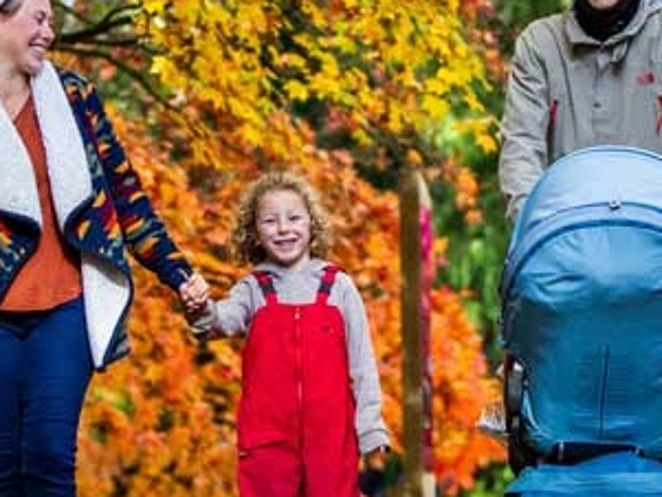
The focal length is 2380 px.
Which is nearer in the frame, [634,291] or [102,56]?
[634,291]

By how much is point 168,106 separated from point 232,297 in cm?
537

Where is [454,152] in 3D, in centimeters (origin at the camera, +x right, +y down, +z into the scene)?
(114, -88, 2198)

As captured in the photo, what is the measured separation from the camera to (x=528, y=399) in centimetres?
505

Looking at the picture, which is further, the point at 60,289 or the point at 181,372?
the point at 181,372

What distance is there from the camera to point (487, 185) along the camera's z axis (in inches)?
889

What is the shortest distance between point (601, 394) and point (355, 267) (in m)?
10.7

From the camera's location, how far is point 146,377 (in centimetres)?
1471

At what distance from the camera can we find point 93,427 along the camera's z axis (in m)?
17.0

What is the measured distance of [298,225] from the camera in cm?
661

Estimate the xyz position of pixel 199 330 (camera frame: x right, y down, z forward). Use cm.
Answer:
(-34, 21, 613)

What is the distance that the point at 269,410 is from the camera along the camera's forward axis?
6.49 metres

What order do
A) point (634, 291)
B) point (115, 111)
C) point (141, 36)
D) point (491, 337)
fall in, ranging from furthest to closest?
point (491, 337) → point (115, 111) → point (141, 36) → point (634, 291)

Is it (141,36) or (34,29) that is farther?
(141,36)

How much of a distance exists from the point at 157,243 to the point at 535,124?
38.5 inches

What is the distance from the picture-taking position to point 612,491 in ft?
15.5

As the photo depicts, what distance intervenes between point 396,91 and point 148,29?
6.52 feet

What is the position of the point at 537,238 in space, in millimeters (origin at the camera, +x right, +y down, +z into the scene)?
(430, -21, 4963)

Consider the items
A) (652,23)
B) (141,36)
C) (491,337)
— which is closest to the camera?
(652,23)

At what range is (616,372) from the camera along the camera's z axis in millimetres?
4926

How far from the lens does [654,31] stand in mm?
5844

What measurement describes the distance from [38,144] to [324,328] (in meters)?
1.26

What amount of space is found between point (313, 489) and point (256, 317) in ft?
1.63
